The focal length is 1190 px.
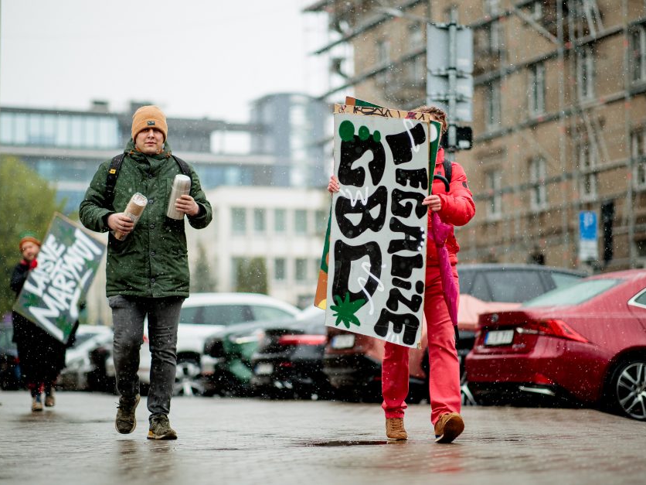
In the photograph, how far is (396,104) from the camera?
132ft

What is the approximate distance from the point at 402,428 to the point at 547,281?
21.8 feet

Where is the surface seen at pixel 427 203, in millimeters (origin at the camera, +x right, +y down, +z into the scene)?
(613, -231, 6944)

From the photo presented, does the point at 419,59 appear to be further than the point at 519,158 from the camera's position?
Yes

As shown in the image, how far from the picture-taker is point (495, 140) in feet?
115

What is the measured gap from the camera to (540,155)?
105 ft

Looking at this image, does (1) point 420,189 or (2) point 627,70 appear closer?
(1) point 420,189

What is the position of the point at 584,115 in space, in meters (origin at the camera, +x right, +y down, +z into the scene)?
(6.31, -3.06, 28.60)

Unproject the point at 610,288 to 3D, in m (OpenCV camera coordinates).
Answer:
(2.58, 0.41, 10.63)

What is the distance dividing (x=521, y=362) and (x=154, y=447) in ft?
15.2

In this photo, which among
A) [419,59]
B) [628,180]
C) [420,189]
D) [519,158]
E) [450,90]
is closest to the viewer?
[420,189]

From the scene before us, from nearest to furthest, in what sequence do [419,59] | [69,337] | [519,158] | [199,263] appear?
1. [69,337]
2. [519,158]
3. [419,59]
4. [199,263]

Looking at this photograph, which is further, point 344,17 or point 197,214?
point 344,17

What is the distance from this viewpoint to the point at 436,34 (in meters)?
15.2

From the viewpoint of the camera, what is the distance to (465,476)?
204 inches

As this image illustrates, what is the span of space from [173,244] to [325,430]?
2041 mm

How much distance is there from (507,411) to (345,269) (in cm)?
426

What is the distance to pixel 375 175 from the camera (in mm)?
7318

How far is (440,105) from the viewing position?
1503 cm

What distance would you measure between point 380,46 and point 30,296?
3389cm

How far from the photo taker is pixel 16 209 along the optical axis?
174ft

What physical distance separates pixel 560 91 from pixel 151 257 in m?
24.9

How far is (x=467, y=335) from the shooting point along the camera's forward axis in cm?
1260
